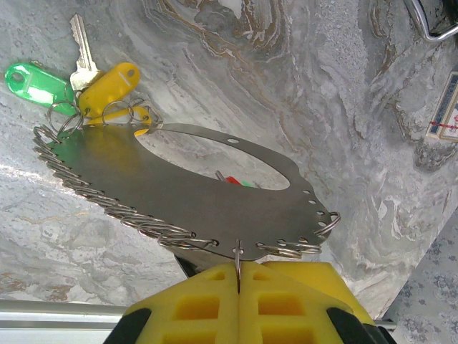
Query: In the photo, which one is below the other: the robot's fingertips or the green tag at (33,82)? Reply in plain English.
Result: In the photo, the robot's fingertips are below the green tag at (33,82).
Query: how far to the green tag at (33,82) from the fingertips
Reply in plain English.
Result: Roughly 17.8 centimetres.
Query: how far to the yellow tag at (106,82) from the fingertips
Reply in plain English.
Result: Roughly 16.2 centimetres.
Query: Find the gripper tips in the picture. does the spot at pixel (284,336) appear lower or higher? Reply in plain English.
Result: In the picture, the spot at pixel (284,336) appears lower than the gripper tips.
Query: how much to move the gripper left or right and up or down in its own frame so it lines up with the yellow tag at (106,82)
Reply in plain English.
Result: You'd move 8.9 centimetres to the left and 4.5 centimetres up.
